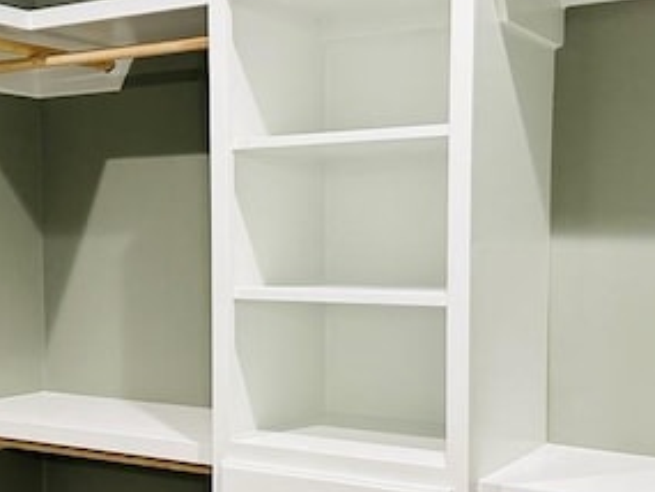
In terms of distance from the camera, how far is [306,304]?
229 centimetres

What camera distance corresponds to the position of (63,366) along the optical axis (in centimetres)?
289

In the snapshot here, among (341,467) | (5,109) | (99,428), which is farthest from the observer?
(5,109)

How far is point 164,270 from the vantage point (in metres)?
2.72

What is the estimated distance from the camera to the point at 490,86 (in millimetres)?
1849

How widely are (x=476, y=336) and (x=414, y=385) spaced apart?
448mm

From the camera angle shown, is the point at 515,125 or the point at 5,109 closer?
the point at 515,125

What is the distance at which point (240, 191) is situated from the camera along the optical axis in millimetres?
2074

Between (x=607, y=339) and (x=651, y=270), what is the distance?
0.15m

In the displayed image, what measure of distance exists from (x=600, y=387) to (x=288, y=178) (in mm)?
731

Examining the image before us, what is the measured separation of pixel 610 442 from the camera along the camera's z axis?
2095 mm

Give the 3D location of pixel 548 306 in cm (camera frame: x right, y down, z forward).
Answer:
(43, 12, 214)

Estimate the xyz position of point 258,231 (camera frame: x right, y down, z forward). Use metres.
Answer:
(-0.13, -0.03, 2.12)

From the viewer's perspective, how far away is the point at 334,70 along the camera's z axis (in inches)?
91.6

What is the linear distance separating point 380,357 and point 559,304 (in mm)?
386

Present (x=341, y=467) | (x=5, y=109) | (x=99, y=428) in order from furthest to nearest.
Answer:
1. (x=5, y=109)
2. (x=99, y=428)
3. (x=341, y=467)

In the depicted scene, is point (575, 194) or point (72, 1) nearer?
point (575, 194)

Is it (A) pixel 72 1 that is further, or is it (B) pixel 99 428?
(A) pixel 72 1

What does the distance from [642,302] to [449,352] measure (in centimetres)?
47

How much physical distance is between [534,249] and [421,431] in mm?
444

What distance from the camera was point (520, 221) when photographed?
1999mm

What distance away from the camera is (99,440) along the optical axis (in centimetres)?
232

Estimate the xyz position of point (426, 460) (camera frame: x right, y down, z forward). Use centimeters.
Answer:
(17, 36, 185)
